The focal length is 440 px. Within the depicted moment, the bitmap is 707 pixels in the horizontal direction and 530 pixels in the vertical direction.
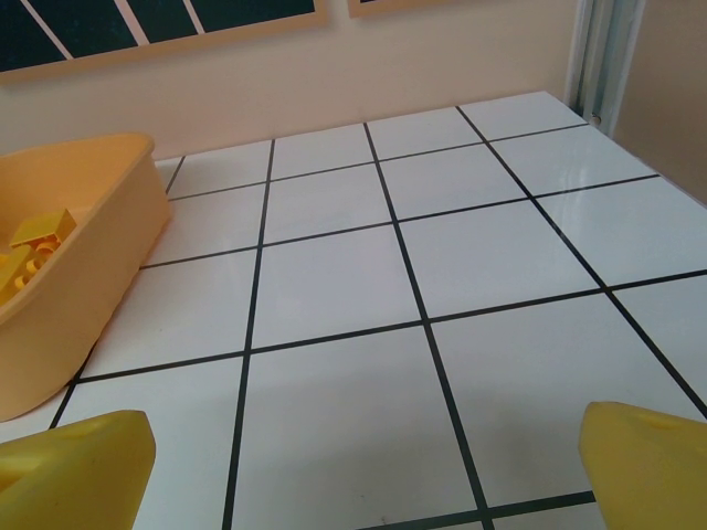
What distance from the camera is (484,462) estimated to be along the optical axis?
176 mm

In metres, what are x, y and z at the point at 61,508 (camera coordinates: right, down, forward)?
(-0.045, 0.037, 0.067)

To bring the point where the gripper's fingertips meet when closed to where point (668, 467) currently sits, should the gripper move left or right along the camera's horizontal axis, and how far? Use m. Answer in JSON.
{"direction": "right", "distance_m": 0.047}

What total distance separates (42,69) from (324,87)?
0.872ft

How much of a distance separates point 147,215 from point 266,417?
19.3cm

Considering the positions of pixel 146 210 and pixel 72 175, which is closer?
pixel 146 210

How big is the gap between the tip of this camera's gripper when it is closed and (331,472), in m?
0.10

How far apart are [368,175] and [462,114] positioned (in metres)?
0.14

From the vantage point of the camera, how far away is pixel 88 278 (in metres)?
0.25

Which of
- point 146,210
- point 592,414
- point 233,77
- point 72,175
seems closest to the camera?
point 592,414

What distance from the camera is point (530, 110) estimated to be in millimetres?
430

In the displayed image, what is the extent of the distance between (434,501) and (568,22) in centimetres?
46.2

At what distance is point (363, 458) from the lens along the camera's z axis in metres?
0.18

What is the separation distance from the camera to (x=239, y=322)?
0.854ft

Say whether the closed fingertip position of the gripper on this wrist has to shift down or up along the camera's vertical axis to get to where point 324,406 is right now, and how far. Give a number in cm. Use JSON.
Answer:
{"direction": "down", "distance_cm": 3.1}

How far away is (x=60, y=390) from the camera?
9.36 inches

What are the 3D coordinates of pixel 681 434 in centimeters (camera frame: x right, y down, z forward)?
(5.5, 2.8, 7.2)

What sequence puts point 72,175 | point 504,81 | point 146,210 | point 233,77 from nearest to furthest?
point 146,210 < point 72,175 < point 233,77 < point 504,81

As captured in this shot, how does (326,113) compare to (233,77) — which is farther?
(326,113)

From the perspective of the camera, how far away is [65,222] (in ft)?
1.07

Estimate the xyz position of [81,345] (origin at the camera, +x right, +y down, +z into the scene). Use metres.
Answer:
(-0.152, 0.042, 0.241)

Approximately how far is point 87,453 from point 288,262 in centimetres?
22.8

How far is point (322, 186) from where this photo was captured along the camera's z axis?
0.37 meters

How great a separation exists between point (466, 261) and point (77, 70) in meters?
0.41

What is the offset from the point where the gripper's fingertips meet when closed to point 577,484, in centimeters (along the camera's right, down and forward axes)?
(8.3, 4.7, 7.1)

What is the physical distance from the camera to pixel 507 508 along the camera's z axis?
0.531ft

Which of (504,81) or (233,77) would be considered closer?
(233,77)
